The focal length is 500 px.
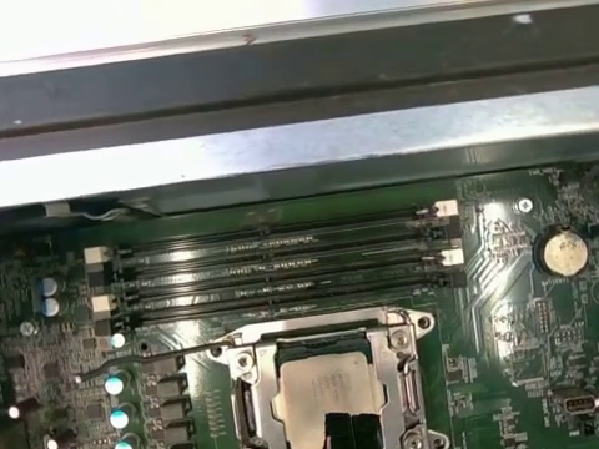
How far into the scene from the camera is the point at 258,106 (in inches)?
2.91

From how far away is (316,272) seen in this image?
22.0cm

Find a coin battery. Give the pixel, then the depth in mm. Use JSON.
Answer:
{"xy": [562, 252], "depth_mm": 213}

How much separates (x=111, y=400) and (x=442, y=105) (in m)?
0.20

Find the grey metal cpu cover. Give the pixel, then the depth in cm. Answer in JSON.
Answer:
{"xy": [406, 379], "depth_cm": 21.3}

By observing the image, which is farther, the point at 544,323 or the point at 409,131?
the point at 544,323

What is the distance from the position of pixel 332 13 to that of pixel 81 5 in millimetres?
124

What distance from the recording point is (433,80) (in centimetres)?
7.3

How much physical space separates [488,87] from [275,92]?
3.2cm

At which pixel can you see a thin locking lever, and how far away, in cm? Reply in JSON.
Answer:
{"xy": [147, 358], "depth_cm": 21.9}

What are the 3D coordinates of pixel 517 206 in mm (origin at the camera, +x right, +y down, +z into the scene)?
(99, -8, 220)

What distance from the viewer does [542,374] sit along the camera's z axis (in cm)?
21.8

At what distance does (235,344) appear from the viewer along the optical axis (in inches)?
8.62

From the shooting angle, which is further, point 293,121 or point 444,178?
point 444,178

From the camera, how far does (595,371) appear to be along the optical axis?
21.8 cm

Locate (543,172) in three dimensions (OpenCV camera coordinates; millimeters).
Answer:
(111, -24, 221)

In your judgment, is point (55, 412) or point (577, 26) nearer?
point (577, 26)

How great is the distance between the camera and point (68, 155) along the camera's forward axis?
0.07m

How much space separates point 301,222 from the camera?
22.0 cm

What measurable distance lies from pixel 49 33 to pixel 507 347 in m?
0.27
